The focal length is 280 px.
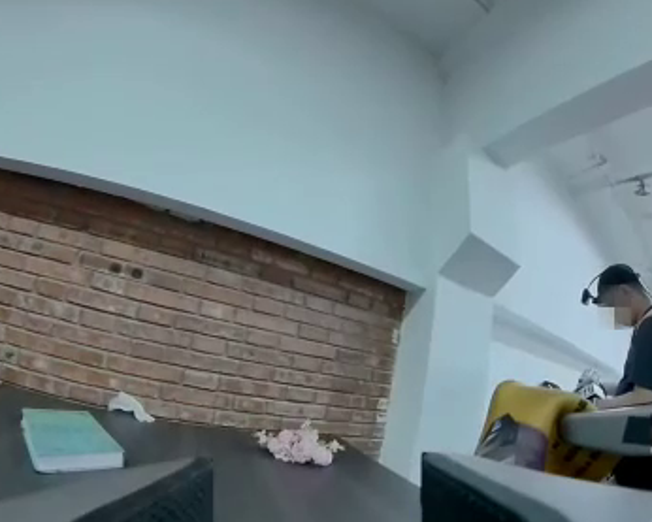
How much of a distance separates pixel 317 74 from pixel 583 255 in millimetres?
2933

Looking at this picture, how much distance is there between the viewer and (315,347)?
1.038 m

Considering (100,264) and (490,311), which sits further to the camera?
(490,311)

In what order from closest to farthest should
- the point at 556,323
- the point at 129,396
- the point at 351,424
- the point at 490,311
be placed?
1. the point at 129,396
2. the point at 351,424
3. the point at 490,311
4. the point at 556,323

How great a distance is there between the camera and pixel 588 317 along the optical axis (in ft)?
6.955

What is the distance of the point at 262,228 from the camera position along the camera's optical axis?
93.4 cm

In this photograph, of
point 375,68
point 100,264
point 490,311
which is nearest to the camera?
point 100,264

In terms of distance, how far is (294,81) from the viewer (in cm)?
114.8

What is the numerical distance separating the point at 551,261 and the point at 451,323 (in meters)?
1.429

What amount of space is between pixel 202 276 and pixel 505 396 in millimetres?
928

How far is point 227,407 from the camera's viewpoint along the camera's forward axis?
33.00 inches

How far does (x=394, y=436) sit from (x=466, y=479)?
1.189 metres

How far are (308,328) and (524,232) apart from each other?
1.640 metres

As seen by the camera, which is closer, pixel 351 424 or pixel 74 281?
pixel 74 281

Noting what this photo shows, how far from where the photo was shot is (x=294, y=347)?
1.003m

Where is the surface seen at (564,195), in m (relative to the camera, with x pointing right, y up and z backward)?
(2.353, 0.769, -2.396)

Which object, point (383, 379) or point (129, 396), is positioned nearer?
point (129, 396)

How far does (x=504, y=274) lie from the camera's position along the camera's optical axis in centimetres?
122.0

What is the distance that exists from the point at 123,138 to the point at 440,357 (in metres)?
1.377

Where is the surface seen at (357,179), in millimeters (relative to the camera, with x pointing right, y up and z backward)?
(123, 329, -1155)

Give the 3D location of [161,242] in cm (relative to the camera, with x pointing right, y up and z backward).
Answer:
(-54.9, 8.0, -89.4)

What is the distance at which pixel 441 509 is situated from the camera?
60 mm

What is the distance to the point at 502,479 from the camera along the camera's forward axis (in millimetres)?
50
